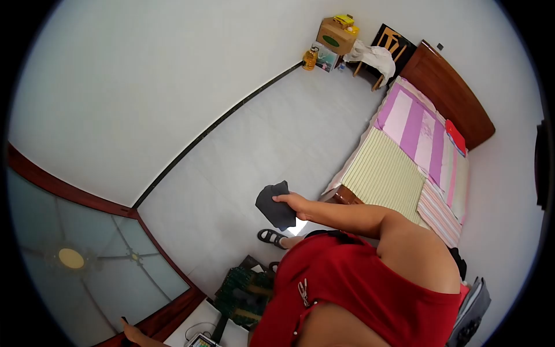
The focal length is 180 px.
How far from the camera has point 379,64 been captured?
5.684 ft

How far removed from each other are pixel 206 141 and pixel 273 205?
4.168ft

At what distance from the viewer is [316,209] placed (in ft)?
1.481

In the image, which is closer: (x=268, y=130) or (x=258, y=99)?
(x=268, y=130)

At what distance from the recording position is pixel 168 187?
1370 millimetres

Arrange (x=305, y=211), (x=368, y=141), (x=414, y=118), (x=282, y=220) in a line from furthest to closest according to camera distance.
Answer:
(x=414, y=118)
(x=368, y=141)
(x=282, y=220)
(x=305, y=211)

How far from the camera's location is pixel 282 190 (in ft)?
1.733

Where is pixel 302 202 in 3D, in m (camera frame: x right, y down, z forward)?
(0.068, 0.105, 0.479)

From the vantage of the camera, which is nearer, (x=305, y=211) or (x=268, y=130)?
(x=305, y=211)

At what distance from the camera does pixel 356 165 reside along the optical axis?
50.52 inches

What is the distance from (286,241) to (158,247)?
105.2cm

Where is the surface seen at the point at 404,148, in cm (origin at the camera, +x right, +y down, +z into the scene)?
(122.8, -15.4, 140.9)

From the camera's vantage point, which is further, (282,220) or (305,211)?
(282,220)

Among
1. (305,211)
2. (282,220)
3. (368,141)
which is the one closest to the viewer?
(305,211)

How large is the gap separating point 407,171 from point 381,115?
63.2cm

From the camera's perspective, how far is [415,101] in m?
1.742

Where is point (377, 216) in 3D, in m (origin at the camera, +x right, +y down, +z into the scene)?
(0.238, 0.126, 0.363)

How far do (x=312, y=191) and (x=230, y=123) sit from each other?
3.302ft

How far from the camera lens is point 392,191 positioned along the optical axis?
1.256 m

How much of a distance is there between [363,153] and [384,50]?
64.58 inches

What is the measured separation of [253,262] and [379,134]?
1.526 metres

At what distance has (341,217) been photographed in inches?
16.20

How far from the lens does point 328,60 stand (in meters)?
2.013
